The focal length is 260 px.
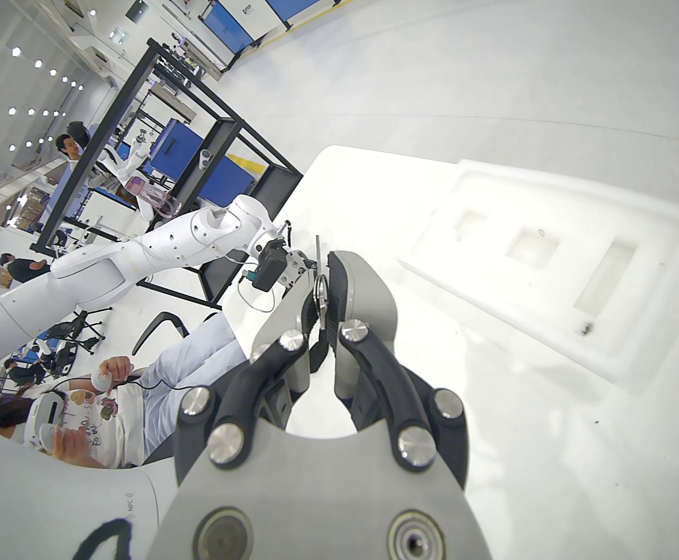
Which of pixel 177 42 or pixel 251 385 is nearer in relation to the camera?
pixel 251 385

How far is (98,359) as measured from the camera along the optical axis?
3.384 meters

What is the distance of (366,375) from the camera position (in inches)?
2.98

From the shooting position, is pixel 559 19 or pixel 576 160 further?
pixel 559 19

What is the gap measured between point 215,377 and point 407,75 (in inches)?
79.21

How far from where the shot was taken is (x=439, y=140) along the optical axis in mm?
1262

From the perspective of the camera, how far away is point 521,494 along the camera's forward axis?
26.1 centimetres

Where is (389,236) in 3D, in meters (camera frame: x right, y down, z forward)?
(0.118, -0.067, 0.514)

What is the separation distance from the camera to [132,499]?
34.2cm

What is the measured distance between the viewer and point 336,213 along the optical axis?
633 mm

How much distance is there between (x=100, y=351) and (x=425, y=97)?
4892 mm

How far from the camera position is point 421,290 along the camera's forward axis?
0.431 metres

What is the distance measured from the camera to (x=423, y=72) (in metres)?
1.527

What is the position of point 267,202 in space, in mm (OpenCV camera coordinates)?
(-317, -328, 1236)

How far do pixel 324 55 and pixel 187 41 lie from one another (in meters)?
3.553

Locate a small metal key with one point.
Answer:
[318,260]

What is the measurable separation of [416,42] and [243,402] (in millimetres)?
2399

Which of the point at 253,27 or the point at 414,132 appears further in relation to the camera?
the point at 253,27
